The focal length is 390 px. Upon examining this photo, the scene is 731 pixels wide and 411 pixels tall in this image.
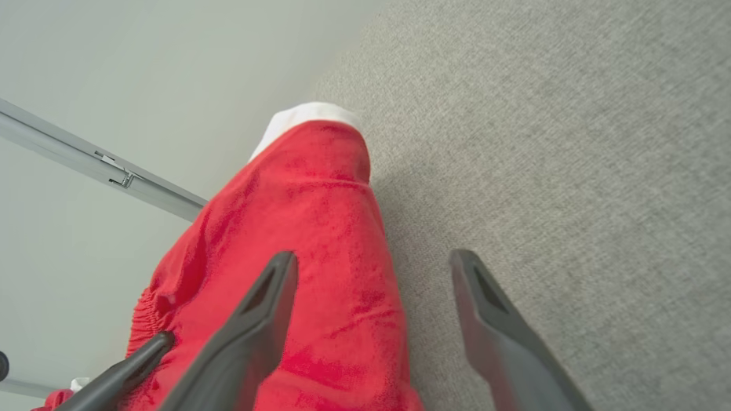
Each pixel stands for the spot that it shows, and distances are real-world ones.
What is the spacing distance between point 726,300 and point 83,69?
2.468 ft

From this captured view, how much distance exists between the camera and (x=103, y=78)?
60.3 cm

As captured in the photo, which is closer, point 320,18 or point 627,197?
point 627,197

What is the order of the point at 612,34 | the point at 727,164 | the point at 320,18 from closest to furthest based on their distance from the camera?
1. the point at 727,164
2. the point at 612,34
3. the point at 320,18

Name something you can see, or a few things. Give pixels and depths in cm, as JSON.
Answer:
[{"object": "metal rail", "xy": [16, 131], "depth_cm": 59.0}]

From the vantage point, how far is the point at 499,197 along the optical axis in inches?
5.98

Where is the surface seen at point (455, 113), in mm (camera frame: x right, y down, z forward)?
(43, -44, 191)

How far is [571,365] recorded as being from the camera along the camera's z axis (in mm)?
112

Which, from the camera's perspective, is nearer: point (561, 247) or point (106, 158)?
point (561, 247)

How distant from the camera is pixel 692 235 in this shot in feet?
0.347

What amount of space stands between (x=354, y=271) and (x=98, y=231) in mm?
828

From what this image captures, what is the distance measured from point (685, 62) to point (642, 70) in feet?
0.039

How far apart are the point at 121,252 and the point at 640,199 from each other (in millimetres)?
952

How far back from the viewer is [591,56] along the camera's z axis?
0.151 m

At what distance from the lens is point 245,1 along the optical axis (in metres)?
0.579

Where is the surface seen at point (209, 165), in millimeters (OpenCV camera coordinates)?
(-308, -78, 763)

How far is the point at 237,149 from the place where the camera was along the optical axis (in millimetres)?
750

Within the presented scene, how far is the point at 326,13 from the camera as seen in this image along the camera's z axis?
61.2 centimetres
